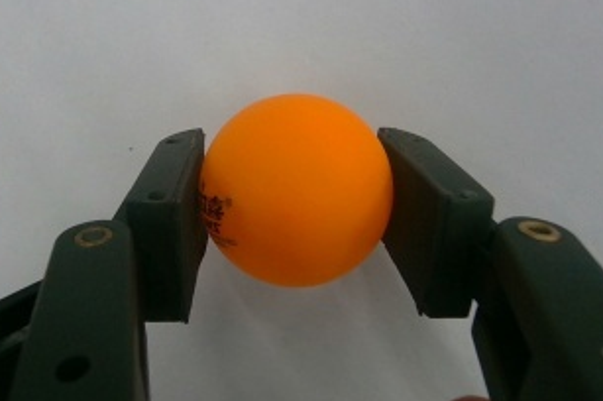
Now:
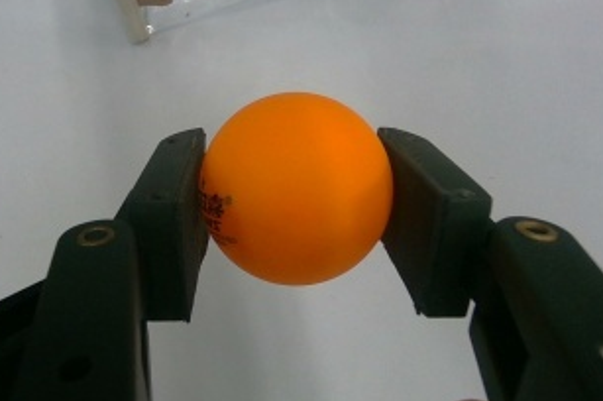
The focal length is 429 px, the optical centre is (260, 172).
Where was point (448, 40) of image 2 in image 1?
out of view
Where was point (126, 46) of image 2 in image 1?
out of view
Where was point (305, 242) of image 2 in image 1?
moved
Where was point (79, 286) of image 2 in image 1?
on the gripper
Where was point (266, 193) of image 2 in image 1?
moved
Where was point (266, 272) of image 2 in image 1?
on the gripper
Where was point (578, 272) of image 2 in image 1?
on the gripper
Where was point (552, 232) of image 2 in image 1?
on the gripper
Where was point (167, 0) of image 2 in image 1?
out of view
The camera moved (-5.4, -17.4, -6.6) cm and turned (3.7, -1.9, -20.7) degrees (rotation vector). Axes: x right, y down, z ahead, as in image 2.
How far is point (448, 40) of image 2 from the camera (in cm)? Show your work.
Match in image 1: out of view, so can't triangulate
Depth by eye ~ 23.5 cm
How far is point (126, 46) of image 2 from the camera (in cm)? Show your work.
Match in image 1: out of view, so can't triangulate
Depth by eye ~ 24.5 cm
